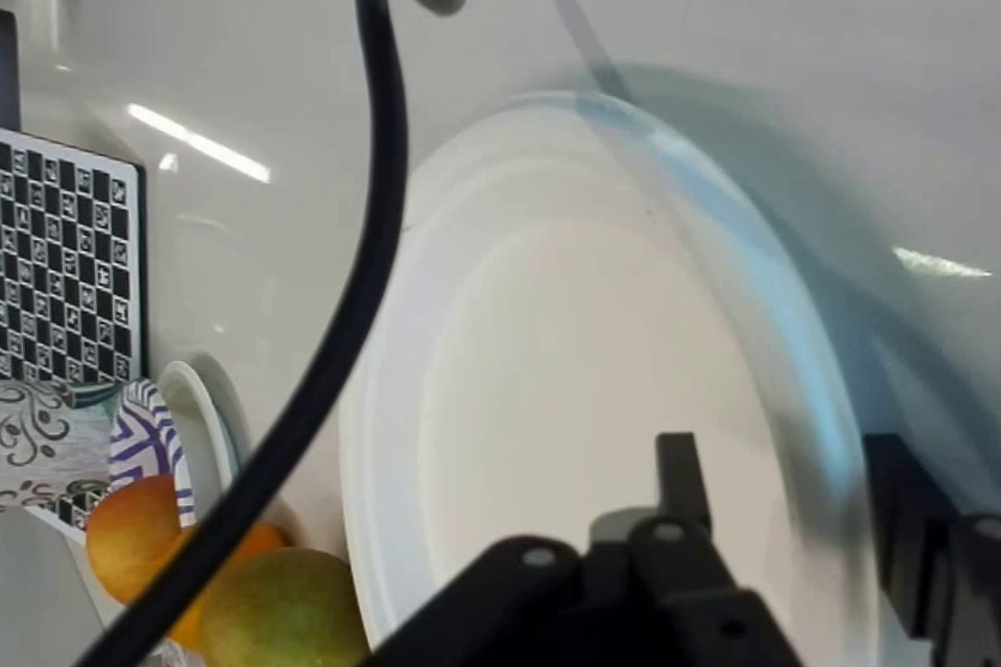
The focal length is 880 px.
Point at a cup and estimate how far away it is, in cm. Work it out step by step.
Position in the image: (29, 443)
Opposite edges: (30, 506), (34, 381)
Size in the image = √((34 - 30)² + (506 - 381)²) = 125 px
Physical size ≈ 7.5 cm
Depth = focal length · physical size / size in the image = 880 · 7.5 / 125 = 52.8 cm
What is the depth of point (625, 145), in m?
0.190
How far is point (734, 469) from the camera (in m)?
0.194
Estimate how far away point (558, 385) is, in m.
0.245
